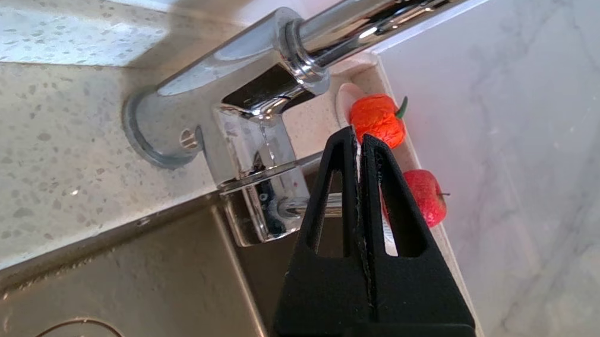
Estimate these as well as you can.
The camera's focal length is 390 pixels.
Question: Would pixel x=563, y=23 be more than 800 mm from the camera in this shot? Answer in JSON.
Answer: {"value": false}

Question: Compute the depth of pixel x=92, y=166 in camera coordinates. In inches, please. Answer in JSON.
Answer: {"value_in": 7.9}

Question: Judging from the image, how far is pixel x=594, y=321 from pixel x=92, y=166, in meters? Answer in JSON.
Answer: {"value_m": 0.583}

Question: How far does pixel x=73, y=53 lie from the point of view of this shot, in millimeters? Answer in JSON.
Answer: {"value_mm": 199}

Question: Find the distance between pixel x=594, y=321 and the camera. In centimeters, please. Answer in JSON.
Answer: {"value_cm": 47.0}

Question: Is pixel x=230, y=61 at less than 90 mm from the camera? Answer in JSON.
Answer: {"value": false}

